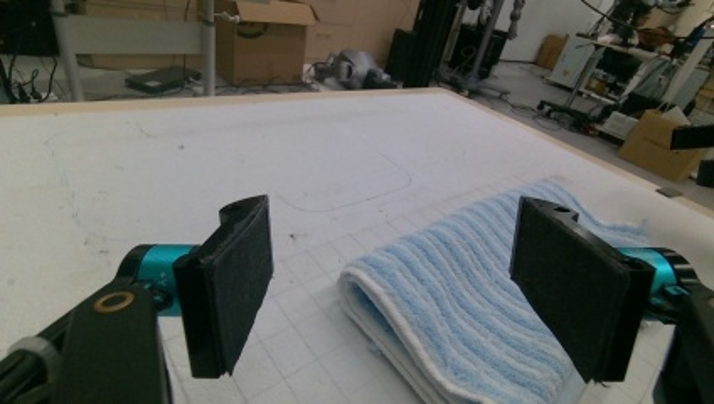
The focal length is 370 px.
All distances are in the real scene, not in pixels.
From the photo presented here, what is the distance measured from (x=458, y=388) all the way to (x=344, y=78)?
8.295 ft

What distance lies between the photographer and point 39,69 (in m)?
1.707

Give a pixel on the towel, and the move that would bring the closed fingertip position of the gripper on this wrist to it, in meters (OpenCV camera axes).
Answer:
[455,278], offset (0.055, 0.043, 0.126)

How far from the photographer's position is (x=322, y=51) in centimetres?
277.6

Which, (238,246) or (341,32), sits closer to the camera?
(238,246)

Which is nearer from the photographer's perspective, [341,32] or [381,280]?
[381,280]

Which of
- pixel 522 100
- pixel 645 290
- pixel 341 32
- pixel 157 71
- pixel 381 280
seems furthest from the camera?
pixel 522 100

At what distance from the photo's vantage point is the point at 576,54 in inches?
149.98

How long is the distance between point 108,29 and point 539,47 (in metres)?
4.501

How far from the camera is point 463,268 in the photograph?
25.1 cm

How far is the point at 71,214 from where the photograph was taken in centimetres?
23.7

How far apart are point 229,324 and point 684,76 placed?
3.881 meters

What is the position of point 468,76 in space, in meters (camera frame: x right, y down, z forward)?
(1.046, -1.177, 3.416)

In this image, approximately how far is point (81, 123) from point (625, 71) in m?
4.340

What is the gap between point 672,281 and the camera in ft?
0.232

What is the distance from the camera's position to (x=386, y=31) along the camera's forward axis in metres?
3.033

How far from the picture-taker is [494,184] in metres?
0.406

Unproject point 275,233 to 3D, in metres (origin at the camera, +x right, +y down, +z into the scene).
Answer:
(-0.059, 0.022, 0.262)
